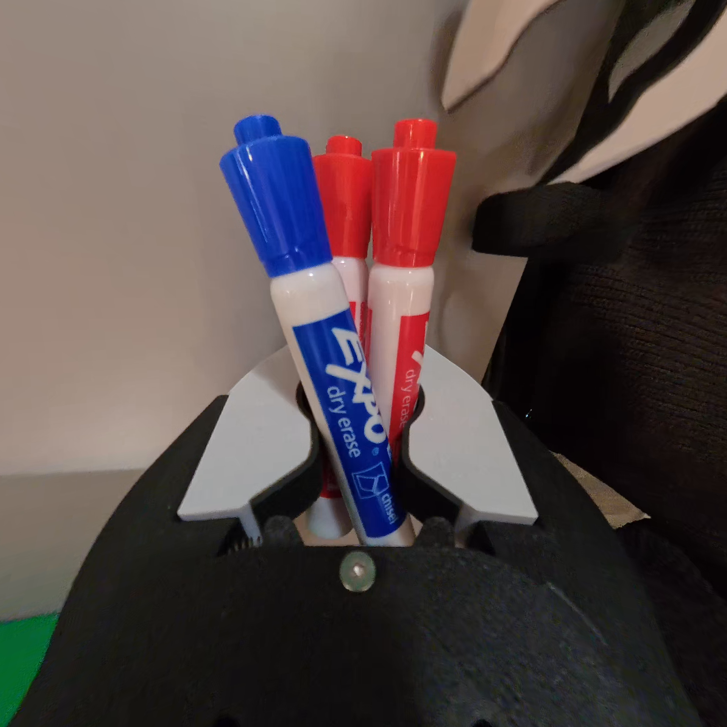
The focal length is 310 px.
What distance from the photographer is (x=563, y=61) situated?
145 mm

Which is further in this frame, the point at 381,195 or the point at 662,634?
the point at 662,634

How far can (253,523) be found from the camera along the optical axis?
0.064 metres

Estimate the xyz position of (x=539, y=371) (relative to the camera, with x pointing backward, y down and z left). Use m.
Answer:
(-0.253, 0.006, -0.146)

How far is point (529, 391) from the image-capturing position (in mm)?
277

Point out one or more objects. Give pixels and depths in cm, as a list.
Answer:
- blue-capped marker [311,314]: 6.4 cm
- plain beige wall [118,236]: 11.4 cm

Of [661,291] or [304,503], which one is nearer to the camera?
[304,503]

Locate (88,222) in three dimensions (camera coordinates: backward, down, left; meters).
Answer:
(-0.110, -0.051, 0.100)

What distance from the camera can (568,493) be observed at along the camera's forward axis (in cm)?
6.6

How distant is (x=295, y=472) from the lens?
0.229ft

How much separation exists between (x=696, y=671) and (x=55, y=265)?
34.6 cm

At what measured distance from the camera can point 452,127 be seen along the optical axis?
0.457ft

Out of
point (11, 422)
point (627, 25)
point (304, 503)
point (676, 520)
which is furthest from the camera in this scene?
point (676, 520)

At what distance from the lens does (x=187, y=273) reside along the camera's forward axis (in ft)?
0.411

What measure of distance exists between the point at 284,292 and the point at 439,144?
0.126 m

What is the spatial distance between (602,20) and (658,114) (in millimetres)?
82

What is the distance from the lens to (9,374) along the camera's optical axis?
11.7 cm

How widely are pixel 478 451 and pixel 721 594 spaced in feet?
0.795
